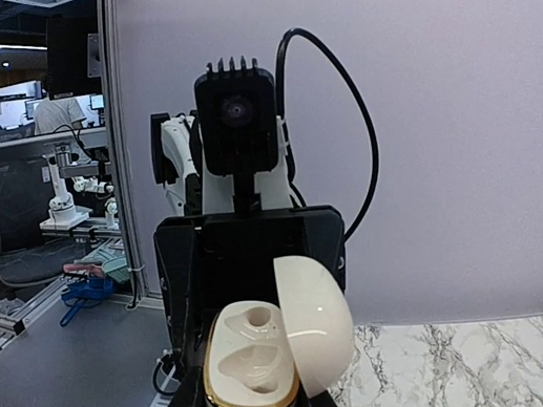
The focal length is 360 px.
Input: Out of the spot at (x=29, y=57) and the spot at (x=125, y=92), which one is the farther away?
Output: the spot at (x=29, y=57)
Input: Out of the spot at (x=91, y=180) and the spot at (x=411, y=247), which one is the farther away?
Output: the spot at (x=91, y=180)
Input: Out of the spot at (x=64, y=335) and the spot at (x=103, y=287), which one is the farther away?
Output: the spot at (x=103, y=287)
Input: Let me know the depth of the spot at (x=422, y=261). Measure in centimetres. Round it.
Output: 69 centimeters
